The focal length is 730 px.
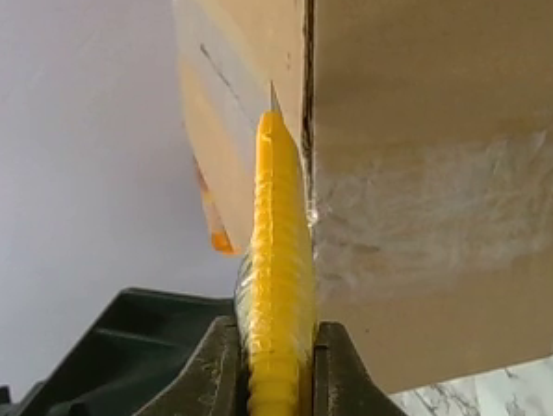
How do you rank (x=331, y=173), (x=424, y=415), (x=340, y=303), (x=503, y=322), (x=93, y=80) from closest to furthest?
(x=331, y=173) → (x=340, y=303) → (x=503, y=322) → (x=424, y=415) → (x=93, y=80)

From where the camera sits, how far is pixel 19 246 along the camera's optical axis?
2.801 ft

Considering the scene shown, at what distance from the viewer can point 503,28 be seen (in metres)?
0.202

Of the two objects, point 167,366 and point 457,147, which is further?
point 167,366

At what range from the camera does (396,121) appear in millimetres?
206

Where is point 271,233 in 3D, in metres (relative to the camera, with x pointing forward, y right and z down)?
(0.141, -0.001, 0.005)

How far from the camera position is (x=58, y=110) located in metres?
0.803

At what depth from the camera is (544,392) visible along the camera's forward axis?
0.951 ft

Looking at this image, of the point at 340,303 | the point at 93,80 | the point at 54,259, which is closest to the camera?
the point at 340,303

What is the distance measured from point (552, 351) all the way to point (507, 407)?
59mm

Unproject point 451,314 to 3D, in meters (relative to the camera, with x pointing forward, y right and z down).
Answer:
(0.249, 0.061, 0.037)

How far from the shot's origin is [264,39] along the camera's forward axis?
0.231m

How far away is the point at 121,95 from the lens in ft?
2.669

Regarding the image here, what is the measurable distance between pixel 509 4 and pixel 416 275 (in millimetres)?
88

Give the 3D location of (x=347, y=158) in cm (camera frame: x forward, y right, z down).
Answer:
(20.7, 2.0, -1.4)

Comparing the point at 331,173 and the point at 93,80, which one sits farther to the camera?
the point at 93,80

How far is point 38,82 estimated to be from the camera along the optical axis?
785 millimetres

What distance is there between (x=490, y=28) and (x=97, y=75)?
0.654 m

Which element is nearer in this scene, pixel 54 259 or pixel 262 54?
pixel 262 54

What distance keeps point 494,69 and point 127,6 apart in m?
0.633

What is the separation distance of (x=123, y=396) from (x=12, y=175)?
23.69 inches

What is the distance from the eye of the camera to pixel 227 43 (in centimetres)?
29.5

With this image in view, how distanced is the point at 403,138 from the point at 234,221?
0.141 meters
